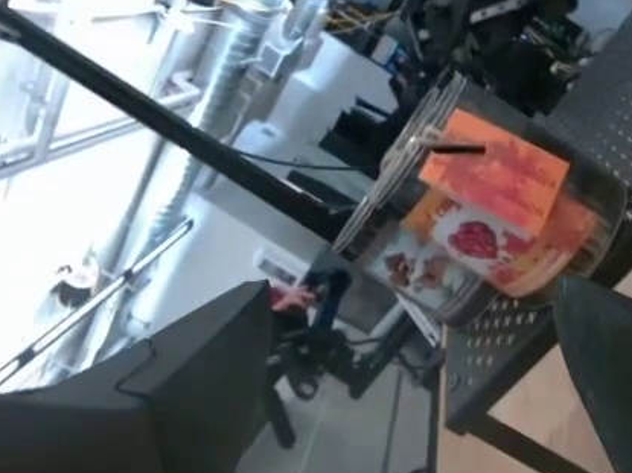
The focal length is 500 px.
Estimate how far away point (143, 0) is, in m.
2.92
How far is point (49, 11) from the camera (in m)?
2.40
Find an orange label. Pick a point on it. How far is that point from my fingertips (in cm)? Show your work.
Where the fingertips would meet: pixel (418, 295), depth ≈ 10.9 cm
Orange label: pixel (507, 180), depth ≈ 19.7 cm
Ahead = object depth - fingertip depth = 19.7 - 10.9 = 8.8 cm
Right of the fingertips ≈ 4.4 cm
Down from the fingertips ≈ -3.1 cm
Distance = √(ahead² + right² + down²) = √(8.8² + 4.4² + (-3.1)²) = 10.3 cm
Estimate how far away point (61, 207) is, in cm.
316.7
